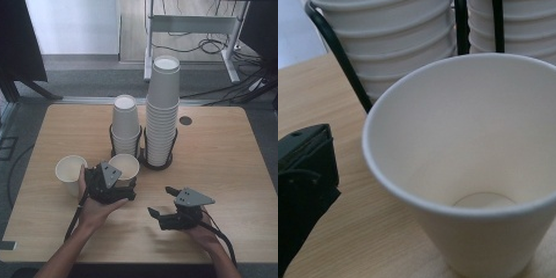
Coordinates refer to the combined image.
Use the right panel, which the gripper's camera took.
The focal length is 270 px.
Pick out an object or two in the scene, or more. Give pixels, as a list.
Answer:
- white paper cup [483,168]

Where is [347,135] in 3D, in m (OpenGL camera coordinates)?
(-0.070, 0.004, -0.282)

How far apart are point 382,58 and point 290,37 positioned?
1749mm

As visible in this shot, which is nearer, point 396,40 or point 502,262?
point 502,262

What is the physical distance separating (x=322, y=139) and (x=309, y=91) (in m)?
0.302

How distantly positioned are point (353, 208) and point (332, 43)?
0.123 metres

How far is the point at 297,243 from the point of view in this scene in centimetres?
7.4

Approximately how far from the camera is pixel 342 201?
22.3cm

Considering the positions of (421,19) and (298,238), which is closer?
(298,238)

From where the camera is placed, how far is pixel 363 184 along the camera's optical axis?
0.758 feet

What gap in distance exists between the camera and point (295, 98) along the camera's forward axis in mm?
353

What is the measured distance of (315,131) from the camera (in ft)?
0.275

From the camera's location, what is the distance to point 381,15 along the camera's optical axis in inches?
5.72

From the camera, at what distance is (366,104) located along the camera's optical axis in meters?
0.190

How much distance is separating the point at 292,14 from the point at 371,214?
1727 millimetres

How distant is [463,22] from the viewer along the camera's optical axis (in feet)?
0.533

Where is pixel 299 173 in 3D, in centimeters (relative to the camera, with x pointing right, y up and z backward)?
(-3.0, -0.9, -7.3)

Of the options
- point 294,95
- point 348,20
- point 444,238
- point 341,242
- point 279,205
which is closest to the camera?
point 279,205
